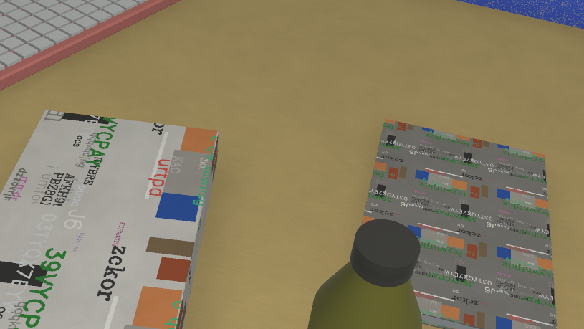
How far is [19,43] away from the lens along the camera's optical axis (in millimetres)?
687

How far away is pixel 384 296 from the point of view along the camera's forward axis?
0.33 metres

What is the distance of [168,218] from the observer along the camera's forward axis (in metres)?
0.51

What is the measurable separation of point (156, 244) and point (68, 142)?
12.8 cm

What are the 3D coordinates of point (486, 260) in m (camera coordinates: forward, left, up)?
(0.546, -0.148, -0.073)

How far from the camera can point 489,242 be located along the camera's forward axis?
0.56 metres

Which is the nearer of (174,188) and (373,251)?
(373,251)

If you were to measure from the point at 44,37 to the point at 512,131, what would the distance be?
18.39 inches

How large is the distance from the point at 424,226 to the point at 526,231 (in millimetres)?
84

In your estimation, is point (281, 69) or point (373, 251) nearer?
point (373, 251)

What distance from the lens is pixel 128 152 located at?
55.4cm

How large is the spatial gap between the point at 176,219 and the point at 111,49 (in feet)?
0.95

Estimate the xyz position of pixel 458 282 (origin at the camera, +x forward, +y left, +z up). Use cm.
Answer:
(52.6, -12.2, -8.7)

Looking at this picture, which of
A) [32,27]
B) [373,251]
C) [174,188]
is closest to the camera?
[373,251]

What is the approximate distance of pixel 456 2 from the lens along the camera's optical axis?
2.919 ft

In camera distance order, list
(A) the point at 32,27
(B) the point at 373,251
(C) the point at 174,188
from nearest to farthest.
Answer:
(B) the point at 373,251 < (C) the point at 174,188 < (A) the point at 32,27

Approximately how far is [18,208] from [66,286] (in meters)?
0.08

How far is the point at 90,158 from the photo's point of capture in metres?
0.54

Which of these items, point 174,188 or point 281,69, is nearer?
point 174,188

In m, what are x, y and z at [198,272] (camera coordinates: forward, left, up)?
(0.520, 0.068, -0.079)

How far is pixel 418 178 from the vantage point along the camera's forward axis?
2.000 ft

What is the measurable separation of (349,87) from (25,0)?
13.82 inches

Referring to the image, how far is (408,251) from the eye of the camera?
1.058ft
